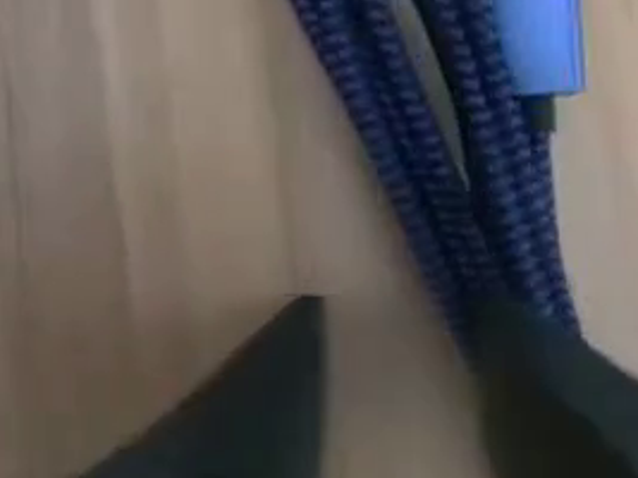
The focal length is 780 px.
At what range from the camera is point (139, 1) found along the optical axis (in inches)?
3.63

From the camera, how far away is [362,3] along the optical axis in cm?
9.3

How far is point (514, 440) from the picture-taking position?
3.51 inches

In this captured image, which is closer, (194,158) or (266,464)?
(266,464)

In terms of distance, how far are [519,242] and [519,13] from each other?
3.0 cm

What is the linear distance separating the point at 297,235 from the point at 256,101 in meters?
0.018

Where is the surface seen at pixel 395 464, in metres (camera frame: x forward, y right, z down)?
(0.105, 0.010, 0.030)

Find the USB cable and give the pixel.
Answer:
[424,120]

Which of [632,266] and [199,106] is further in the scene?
[632,266]

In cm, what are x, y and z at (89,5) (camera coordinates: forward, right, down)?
(9.1, -2.7, -2.8)

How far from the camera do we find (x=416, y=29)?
0.100 m

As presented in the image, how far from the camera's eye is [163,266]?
9.5 centimetres

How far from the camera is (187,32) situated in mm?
94

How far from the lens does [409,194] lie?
96 mm

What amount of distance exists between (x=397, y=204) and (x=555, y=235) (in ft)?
0.072

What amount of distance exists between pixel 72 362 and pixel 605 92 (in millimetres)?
83

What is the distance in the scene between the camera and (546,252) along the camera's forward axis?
0.327 feet

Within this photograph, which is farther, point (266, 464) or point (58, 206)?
point (58, 206)
